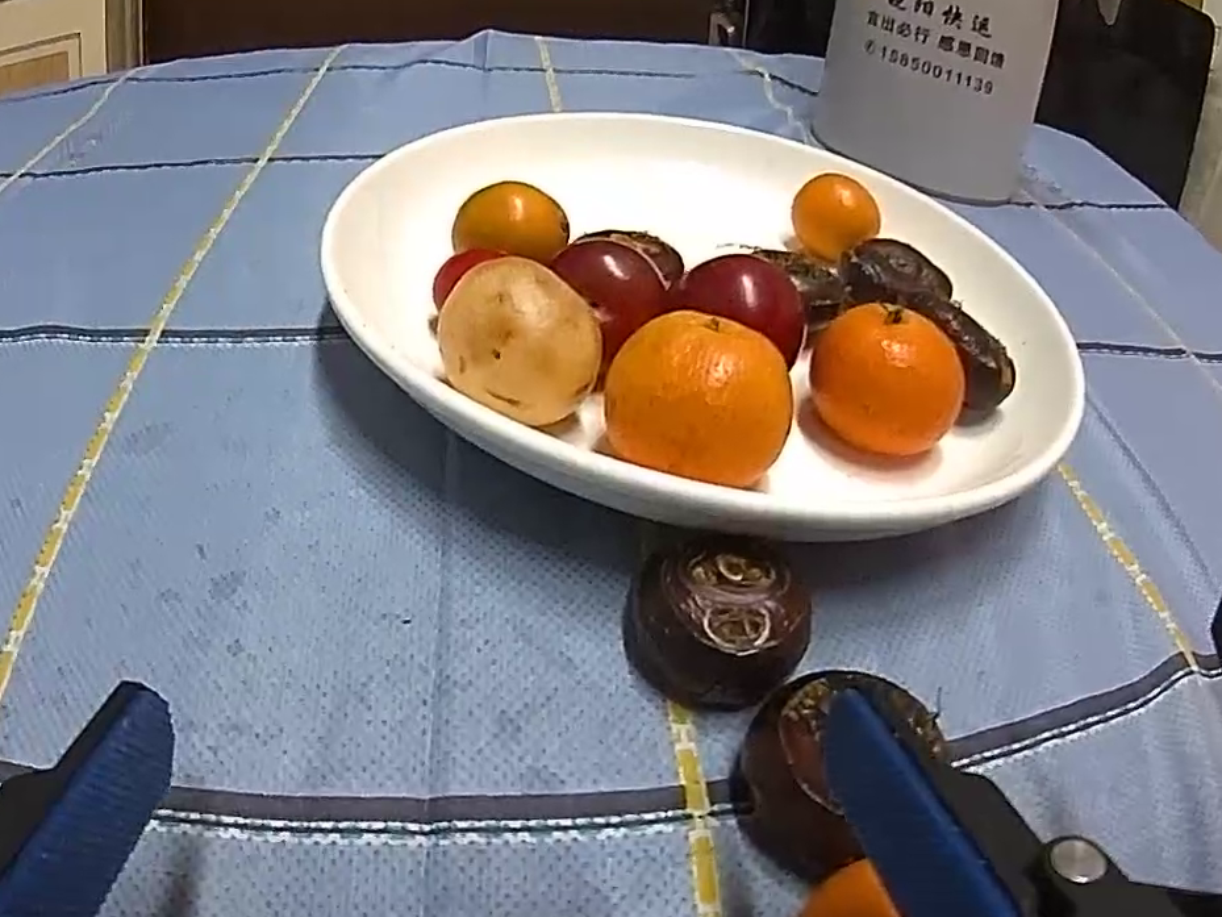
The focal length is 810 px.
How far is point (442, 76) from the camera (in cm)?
49.2
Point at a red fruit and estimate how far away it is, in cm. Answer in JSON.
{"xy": [730, 287], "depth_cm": 21.4}
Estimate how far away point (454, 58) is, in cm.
52.2
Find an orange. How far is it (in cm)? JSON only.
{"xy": [701, 394], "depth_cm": 17.7}
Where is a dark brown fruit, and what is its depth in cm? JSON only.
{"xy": [716, 613], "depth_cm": 16.0}
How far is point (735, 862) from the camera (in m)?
0.140
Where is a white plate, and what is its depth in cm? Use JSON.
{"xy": [701, 186], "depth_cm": 33.9}
